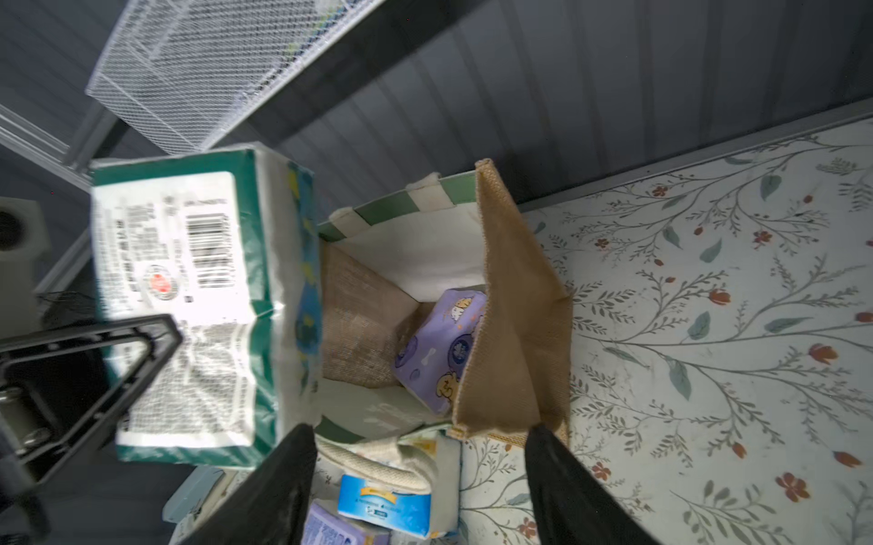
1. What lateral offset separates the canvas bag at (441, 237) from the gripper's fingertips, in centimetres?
1.7 cm to the right.
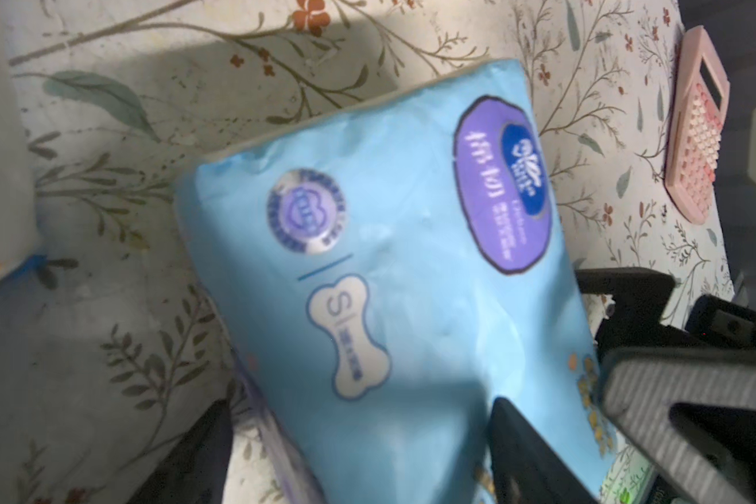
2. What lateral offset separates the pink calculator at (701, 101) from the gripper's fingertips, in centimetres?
29.7 cm to the right.
